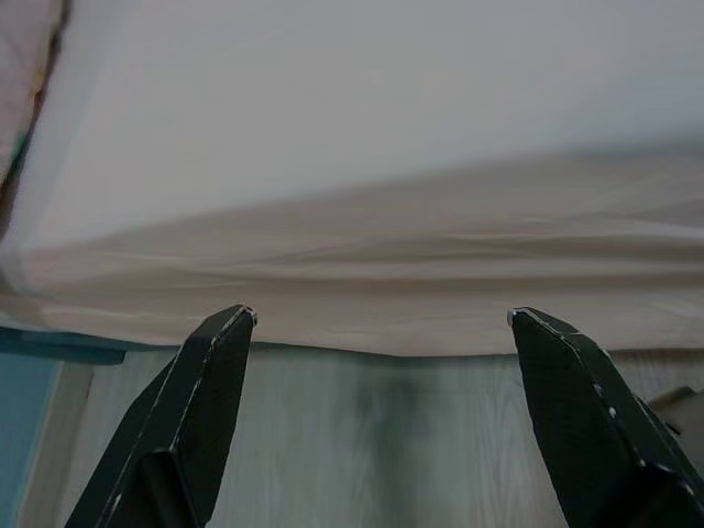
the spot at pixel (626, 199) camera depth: 7.6 in
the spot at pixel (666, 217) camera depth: 7.7 in
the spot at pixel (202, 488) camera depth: 3.0 in
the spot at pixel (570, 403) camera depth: 3.2 in
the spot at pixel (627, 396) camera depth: 2.9 in
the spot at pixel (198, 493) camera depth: 2.9 in
